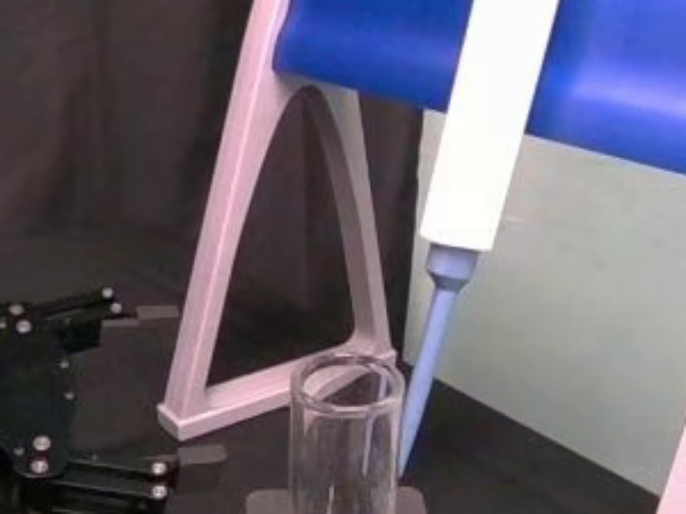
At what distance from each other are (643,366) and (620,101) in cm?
56.7

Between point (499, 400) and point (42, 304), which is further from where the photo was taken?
point (499, 400)

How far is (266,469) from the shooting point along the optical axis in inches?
19.56

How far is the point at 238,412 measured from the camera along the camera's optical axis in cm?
53.5

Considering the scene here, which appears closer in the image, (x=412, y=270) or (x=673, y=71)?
(x=673, y=71)

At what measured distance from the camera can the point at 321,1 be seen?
1.462 ft

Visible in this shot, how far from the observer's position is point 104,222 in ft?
2.68

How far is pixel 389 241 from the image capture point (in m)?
0.95

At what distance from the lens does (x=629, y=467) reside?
882 millimetres

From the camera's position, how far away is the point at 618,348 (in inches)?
33.72

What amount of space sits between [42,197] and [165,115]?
13.3 cm

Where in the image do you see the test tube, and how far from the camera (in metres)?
(344, 480), 0.140 metres

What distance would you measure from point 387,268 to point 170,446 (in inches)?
19.46

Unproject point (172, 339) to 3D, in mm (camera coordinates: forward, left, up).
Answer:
(617, 118, -57)

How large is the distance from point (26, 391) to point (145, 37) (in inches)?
19.94

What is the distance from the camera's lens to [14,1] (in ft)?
2.30

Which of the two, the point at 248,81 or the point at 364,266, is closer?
the point at 248,81

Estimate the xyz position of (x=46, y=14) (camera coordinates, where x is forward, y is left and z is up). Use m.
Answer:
(0.719, 0.244, 0.200)
